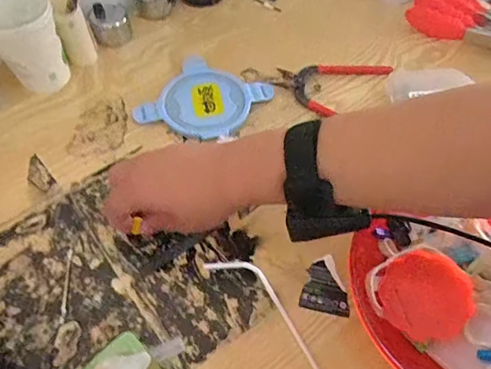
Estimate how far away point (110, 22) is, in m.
0.504
